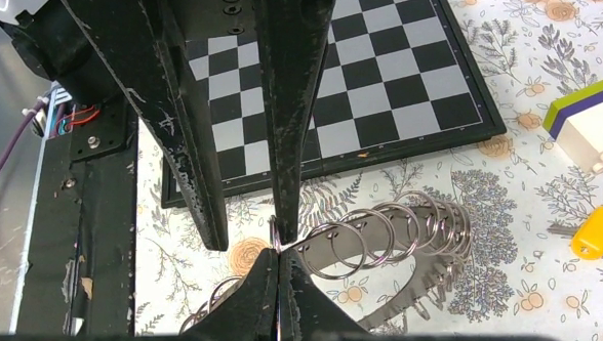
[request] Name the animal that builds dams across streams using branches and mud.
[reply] The beaver
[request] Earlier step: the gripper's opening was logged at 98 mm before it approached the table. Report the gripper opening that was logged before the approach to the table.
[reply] 98 mm
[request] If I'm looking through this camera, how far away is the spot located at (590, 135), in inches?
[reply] Its depth is about 13.9 inches.
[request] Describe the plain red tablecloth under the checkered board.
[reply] The tablecloth isn't plain red; it is white with a pattern of plants and flowers.
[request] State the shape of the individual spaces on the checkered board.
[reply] Square
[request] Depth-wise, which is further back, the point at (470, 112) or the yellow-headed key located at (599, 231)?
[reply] I'd go with the point at (470, 112).
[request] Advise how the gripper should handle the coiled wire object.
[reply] Grip it gently on a firm part of the wire and lift slowly so the coils don't bend or snag.
